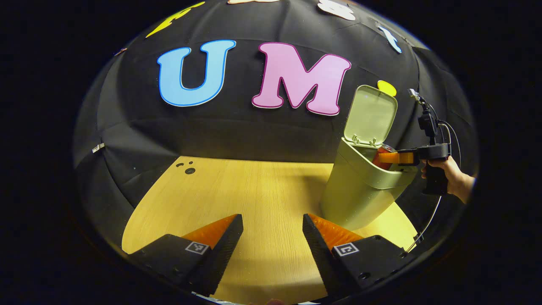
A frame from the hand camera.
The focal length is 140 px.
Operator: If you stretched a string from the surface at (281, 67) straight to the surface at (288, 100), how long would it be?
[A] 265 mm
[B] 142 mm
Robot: B
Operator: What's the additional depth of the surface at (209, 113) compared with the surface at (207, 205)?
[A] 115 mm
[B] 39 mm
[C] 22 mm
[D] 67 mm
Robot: D
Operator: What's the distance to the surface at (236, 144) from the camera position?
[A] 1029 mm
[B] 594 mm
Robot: B
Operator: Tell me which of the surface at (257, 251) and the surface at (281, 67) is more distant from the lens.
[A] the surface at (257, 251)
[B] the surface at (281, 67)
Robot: B
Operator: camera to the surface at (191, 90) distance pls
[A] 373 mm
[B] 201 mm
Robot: A
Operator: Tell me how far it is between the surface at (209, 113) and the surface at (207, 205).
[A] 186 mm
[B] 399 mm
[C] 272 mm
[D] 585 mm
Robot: B
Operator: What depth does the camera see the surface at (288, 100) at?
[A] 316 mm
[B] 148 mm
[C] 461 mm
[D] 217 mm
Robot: C
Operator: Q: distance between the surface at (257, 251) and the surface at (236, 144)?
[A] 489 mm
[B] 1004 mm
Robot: A
